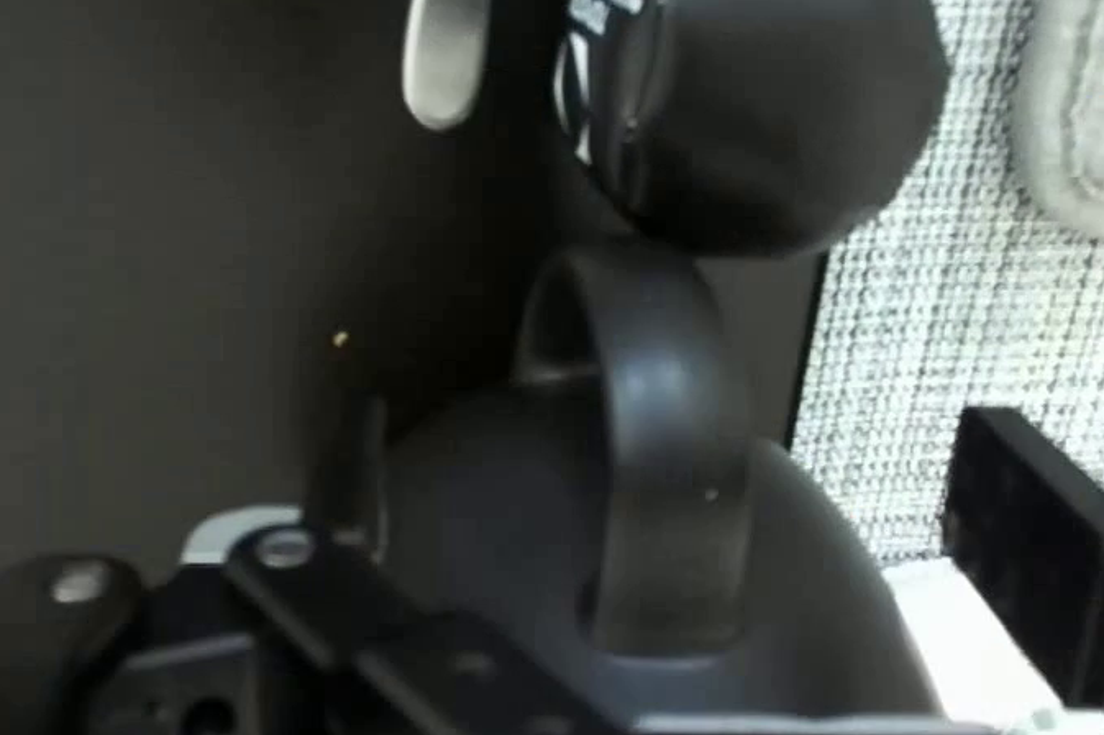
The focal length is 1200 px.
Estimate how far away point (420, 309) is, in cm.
23.6
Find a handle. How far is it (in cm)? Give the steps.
Location: (622, 315)
Edge pixels: (590, 247), (711, 651)
Apparent size = sqrt((711 - 590)^2 + (651 - 247)^2) = 422 px
Actual size ≈ 5.7 cm
Distance = focal length * actual size / apparent size = 1200 * 5.7 / 422 = 16.2 cm
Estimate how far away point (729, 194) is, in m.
0.176
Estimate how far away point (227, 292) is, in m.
0.230
